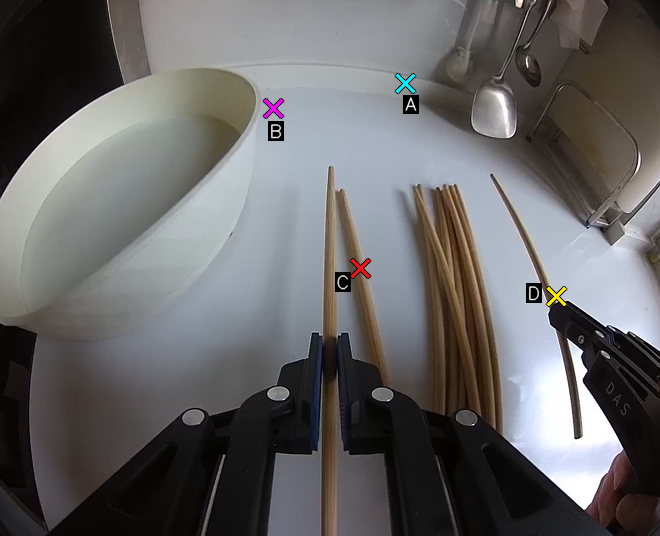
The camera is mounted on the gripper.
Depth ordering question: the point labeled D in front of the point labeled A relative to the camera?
yes
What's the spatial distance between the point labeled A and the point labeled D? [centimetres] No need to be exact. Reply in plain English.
The 3D distance between the point labeled A and the point labeled D comes to 35 centimetres.
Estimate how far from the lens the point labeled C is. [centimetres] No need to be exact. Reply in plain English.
Measured from the camera, the point labeled C is 19 centimetres away.
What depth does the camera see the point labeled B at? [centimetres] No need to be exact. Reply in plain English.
The point labeled B lies at roughly 29 centimetres from the camera.
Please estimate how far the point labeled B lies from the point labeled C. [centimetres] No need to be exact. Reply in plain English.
Measured in 3D, the distance from the point labeled B to the point labeled C is 24 centimetres.
